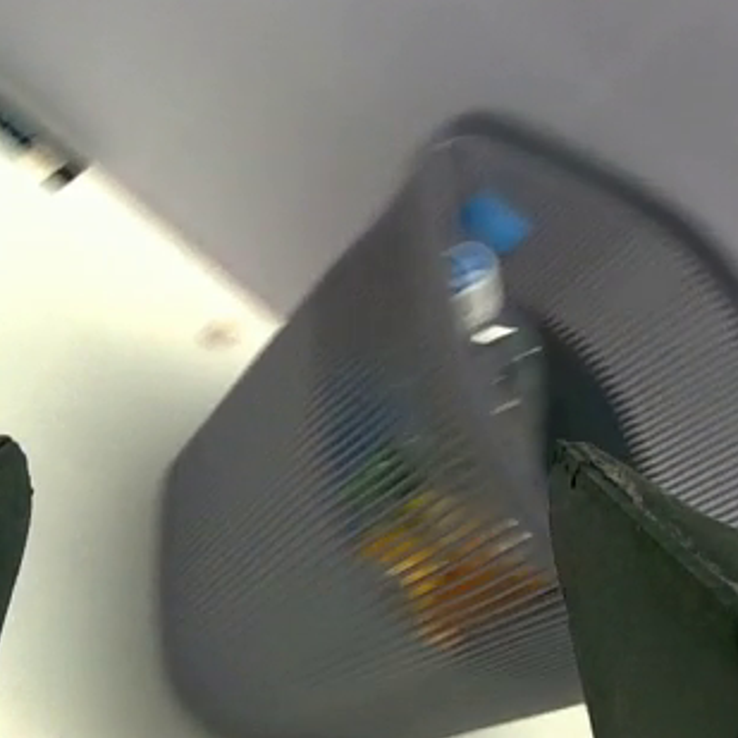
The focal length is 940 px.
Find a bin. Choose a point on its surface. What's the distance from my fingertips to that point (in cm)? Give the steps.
Where the fingertips would meet: pixel (285, 461), depth ≈ 14.9 cm
Bin: pixel (361, 591), depth ≈ 38.3 cm
Ahead = object depth − fingertip depth = 38.3 − 14.9 = 23.4 cm
Right of the fingertips ≈ 2.3 cm
Down from the fingertips ≈ 7.9 cm
Distance = √(ahead² + right² + down²) = √(23.4² + 2.3² + 7.9²) = 24.8 cm
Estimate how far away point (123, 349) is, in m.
0.62
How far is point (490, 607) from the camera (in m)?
0.35
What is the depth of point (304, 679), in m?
0.44
